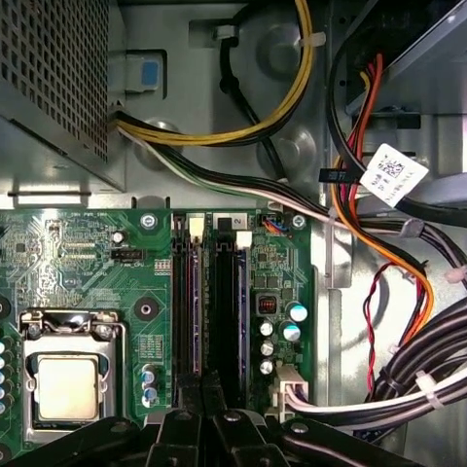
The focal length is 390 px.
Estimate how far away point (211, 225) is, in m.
0.18
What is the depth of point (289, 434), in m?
0.10
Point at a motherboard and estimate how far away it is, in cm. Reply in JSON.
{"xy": [23, 326], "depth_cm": 18.9}
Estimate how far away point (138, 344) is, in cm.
18.9
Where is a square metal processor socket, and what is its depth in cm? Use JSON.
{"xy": [66, 391], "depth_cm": 18.5}
